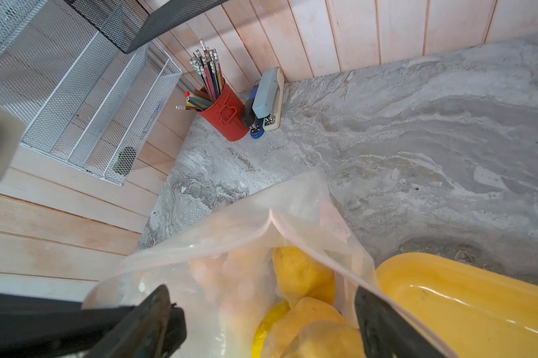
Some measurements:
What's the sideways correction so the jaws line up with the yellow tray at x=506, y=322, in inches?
That's 9.4 inches to the right.

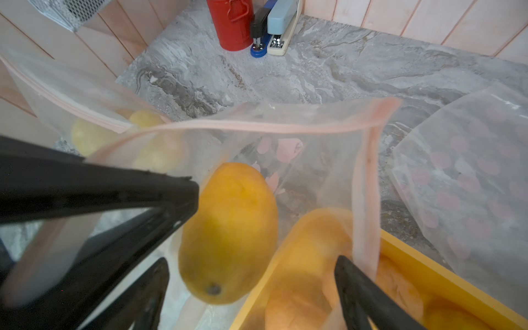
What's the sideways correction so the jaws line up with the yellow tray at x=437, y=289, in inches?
That's 7.3 inches to the right.

